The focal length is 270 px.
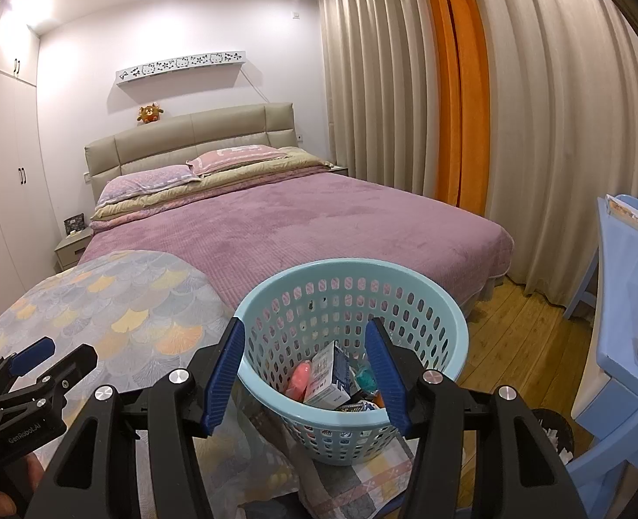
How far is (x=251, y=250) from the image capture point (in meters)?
0.837

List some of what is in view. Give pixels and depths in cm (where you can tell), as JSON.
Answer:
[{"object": "wooden floor", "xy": [525, 326], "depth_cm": 108.4}, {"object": "orange panel", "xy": [464, 86], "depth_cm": 123.2}, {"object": "mauve blanket", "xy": [308, 230], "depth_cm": 95.8}, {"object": "checked cloth", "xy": [351, 478], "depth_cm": 30.8}, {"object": "blue desk", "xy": [621, 282]}, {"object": "light blue perforated basket", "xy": [438, 326], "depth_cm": 30.8}]

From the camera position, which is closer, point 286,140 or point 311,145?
point 286,140

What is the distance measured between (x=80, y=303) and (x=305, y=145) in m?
2.589

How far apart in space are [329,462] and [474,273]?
806mm

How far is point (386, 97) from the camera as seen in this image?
1776 mm

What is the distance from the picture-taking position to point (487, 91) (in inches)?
46.40

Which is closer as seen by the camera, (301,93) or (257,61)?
(257,61)

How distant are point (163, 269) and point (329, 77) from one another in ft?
8.754

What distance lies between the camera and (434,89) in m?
1.420

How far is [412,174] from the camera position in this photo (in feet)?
6.382

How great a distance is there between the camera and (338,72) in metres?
2.130

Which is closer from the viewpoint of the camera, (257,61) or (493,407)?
(493,407)

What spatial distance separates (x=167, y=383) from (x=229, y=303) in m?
0.558

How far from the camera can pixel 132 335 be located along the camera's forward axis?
245 millimetres

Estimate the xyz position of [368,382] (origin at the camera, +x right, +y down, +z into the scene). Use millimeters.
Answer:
(79, 191, 386)

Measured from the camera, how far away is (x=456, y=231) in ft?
2.962

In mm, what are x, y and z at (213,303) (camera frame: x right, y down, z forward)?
(-124, 52, 298)
